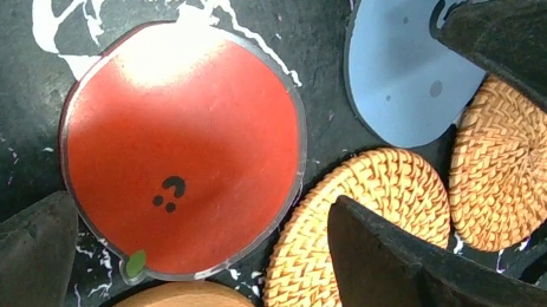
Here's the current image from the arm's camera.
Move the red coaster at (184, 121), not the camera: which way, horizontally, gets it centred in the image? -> right
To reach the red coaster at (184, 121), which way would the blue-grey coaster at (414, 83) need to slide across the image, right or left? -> left
